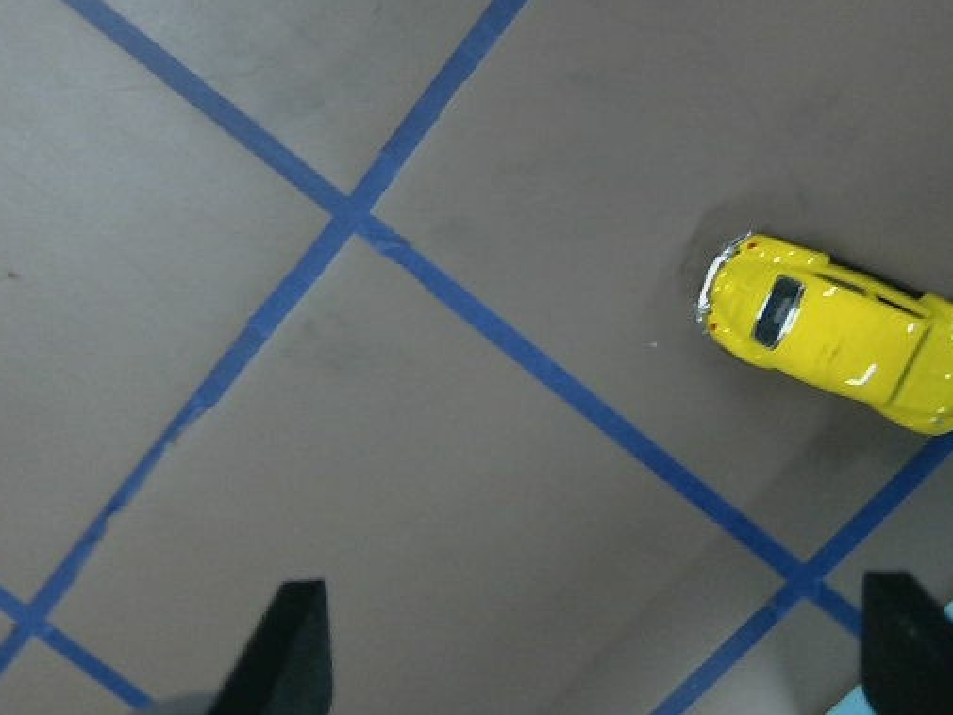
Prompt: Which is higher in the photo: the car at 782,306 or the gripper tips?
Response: the car at 782,306

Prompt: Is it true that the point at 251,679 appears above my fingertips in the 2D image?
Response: no

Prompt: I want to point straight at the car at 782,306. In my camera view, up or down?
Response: up

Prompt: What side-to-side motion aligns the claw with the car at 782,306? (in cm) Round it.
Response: right: 8

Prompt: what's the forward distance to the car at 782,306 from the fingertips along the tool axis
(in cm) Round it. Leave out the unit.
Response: 15

